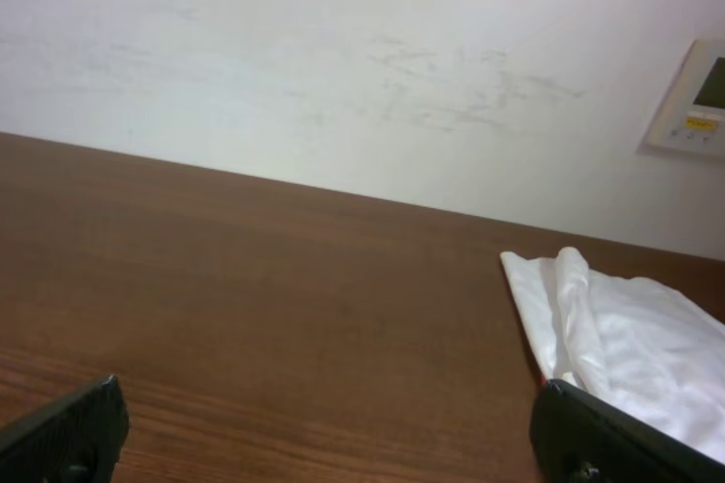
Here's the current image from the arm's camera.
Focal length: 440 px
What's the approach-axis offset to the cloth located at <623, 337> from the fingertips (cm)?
24.8
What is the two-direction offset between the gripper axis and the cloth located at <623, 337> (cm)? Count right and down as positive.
26.4, 17.0
